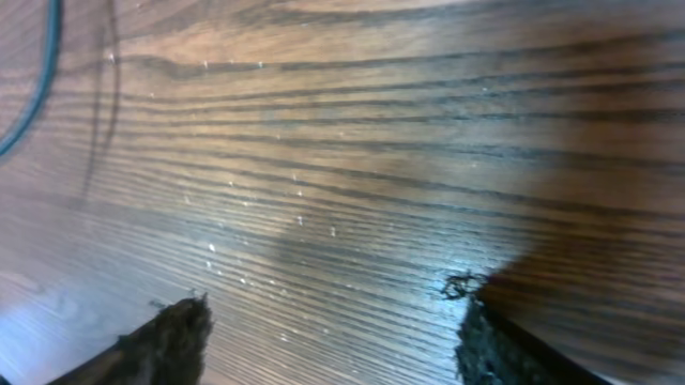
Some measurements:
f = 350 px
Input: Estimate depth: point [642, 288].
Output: I'd estimate 7.4 centimetres.
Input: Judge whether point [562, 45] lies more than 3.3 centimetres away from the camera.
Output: yep
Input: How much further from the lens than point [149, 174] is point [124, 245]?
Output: Depth difference is 3.5 centimetres.
